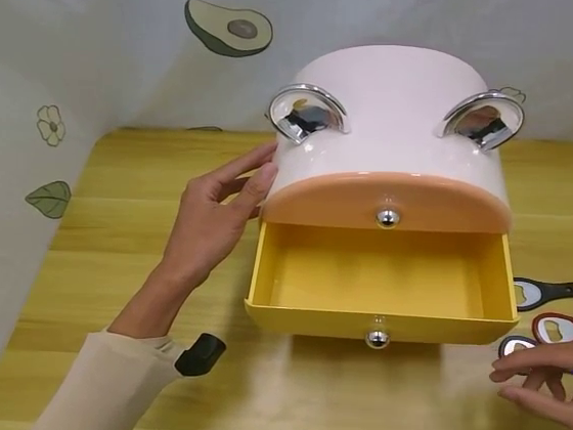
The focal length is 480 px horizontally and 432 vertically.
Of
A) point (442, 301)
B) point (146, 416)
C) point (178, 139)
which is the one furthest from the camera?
point (178, 139)

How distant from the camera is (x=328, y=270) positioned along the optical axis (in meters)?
0.477

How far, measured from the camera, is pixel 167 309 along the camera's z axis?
1.272 ft

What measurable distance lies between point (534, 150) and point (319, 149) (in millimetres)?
396

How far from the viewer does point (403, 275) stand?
1.523ft

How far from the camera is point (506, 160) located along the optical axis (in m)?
0.628

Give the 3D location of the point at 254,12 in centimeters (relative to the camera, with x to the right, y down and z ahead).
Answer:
(-3.5, -25.0, 54.8)

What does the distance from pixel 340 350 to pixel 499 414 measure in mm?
183

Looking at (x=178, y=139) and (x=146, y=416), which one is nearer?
(x=146, y=416)

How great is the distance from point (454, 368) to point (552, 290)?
0.157 meters

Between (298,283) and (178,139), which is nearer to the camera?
(298,283)

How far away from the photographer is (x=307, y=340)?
544 mm

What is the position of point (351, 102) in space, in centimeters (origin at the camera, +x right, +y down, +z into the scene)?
(5.7, -10.8, 41.4)

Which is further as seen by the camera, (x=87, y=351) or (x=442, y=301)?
(x=442, y=301)

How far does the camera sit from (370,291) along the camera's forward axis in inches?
17.97

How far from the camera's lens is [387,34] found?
0.531 meters

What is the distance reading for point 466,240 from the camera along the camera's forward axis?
0.481 metres

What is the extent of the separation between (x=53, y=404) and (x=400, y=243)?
0.334 metres

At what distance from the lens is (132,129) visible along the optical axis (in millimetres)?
745

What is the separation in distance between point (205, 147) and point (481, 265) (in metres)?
0.433

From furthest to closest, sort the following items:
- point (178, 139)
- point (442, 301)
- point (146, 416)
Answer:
point (178, 139), point (146, 416), point (442, 301)

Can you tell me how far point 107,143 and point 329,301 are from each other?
46.4 centimetres

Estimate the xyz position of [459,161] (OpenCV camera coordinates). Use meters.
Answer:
(0.142, -0.049, 0.379)
